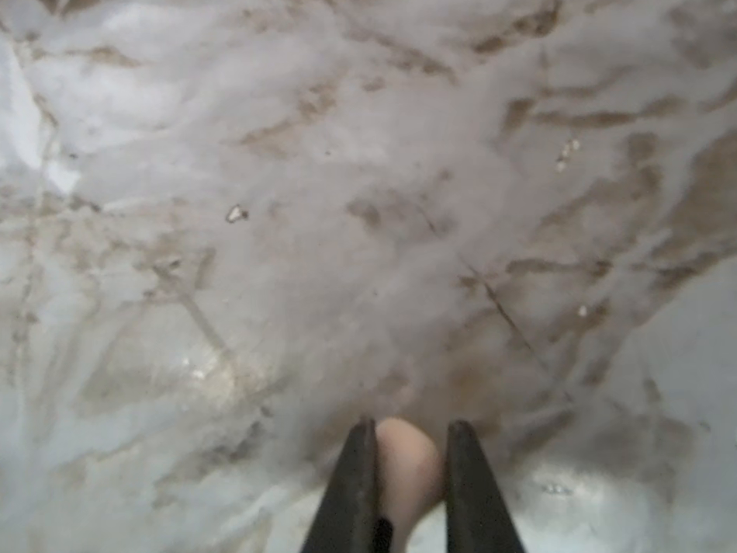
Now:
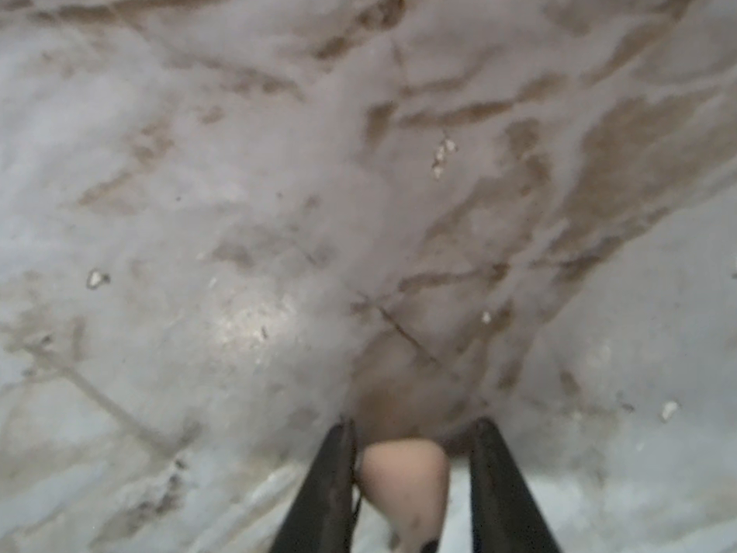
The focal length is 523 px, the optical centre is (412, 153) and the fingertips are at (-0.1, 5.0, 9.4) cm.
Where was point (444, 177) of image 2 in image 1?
[565, 172]
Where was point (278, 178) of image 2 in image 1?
[419, 149]
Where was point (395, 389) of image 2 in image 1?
[486, 368]
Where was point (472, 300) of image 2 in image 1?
[573, 292]
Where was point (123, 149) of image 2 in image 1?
[291, 101]
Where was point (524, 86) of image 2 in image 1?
[648, 103]
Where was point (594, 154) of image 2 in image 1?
[702, 174]
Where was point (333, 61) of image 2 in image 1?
[488, 56]
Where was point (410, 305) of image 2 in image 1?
[514, 287]
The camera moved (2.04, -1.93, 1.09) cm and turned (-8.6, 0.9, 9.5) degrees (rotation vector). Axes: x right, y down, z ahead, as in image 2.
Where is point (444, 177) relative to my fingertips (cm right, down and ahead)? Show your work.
Same point in image 1: (565, 172)
Lens distortion: small
Corrected for the turn = (565, 172) rotated by (8.6, -0.9, -9.5) degrees = (552, 69)
Shift in x = 552 − 444 = 108 px
Pixels from centre = 552 − 412 = 140 px
Depth = (focal length × move right − pixels from centre × move ahead) / shift = (523 × 2.04 − 140 × 1.09) / 108 = (1066.92 − 152.6) / 108 = 914.32 / 108 = 8.5 cm
Right of the camera = (x − centre x) × depth / focal length = (444 − 412) × 8.5 / 523 = 0.5 cm
Down from the camera = (y − centre y) × depth / focal length = (177 − 153) × 8.5 / 523 = 0.4 cm
From the fingertips = (right, down, depth) − fingertips = (0.5, 0.4, 8.5) − (-0.1, 5.0, 9.4) = (0.6, -4.6, -0.9) cm
Between the fingers? no
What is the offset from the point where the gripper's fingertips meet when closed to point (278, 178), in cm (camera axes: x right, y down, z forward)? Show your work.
Same point in image 1: (419, 149)
Lens distortion: small
Corrected for the turn = (419, 149) rotated by (8.6, -0.9, -9.5) degrees = (404, 70)
Shift in x = 404 − 278 = 126 px
Pixels from centre = 404 − 412 = -8 px
Depth = (focal length × move right − pixels from centre × move ahead) / shift = (523 × 2.04 − (-8) × 1.09) / 126 = (1066.92 − (-8.72)) / 126 = 1075.64 / 126 = 8.5 cm
Right of the camera = (x − centre x) × depth / focal length = (278 − 412) × 8.5 / 523 = -2.2 cm
Down from the camera = (y − centre y) × depth / focal length = (178 − 153) × 8.5 / 523 = 0.4 cm
From the fingertips = (right, down, depth) − fingertips = (-2.2, 0.4, 8.5) − (-0.1, 5.0, 9.4) = (-2.1, -4.6, -0.9) cm
Between the fingers? no
